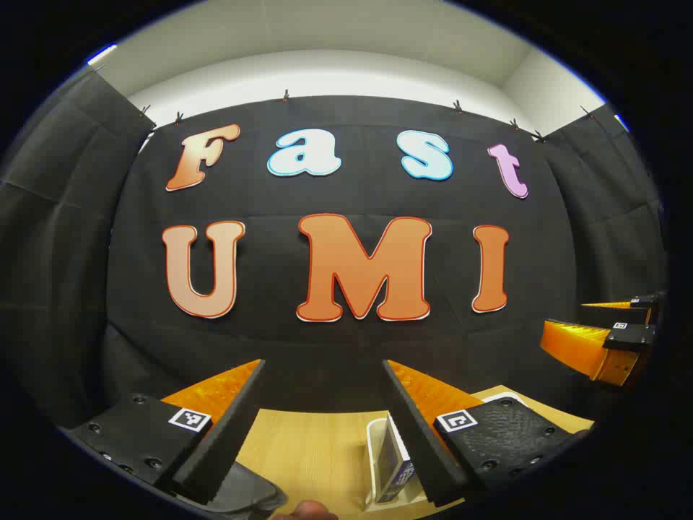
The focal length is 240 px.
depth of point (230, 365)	23.2 inches.
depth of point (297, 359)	23.9 inches.
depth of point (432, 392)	3.8 inches.
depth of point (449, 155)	27.8 inches.
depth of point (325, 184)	26.0 inches.
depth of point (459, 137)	28.7 inches.
